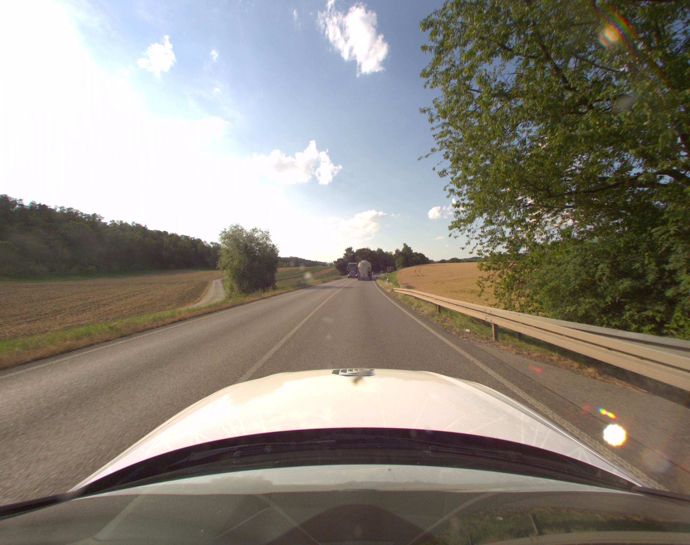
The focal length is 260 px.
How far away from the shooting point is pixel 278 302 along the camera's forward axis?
13636 millimetres

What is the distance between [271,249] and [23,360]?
28329mm

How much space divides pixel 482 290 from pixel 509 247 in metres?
2.65

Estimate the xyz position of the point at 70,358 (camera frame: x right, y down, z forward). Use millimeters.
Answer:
(-5164, 1601, 4782)

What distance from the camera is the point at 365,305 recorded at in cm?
1220

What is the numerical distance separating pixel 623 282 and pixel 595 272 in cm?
49

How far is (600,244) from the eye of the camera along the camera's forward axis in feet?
18.7

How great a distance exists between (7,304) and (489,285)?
59231 mm

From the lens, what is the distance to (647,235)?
18.2ft

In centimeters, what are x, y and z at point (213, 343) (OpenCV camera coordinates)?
(-303, 158, 572)

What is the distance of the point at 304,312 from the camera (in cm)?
1009

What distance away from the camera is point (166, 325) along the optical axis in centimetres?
794

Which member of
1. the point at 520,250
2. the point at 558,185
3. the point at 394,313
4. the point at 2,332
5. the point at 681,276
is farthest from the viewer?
the point at 2,332

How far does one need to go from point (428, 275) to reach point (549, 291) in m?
73.9

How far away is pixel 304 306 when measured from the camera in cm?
1213

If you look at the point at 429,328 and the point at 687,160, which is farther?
the point at 429,328

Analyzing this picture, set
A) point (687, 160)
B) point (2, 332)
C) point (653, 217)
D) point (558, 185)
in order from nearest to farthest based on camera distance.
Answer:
point (687, 160)
point (653, 217)
point (558, 185)
point (2, 332)

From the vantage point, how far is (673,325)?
5.01 m

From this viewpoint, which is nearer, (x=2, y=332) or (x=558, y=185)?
(x=558, y=185)

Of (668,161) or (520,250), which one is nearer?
(668,161)

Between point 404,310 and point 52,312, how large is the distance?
38.5m

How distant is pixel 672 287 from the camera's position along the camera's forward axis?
4998 millimetres

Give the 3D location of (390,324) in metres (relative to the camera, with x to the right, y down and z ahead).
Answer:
(1.20, 1.57, 7.69)
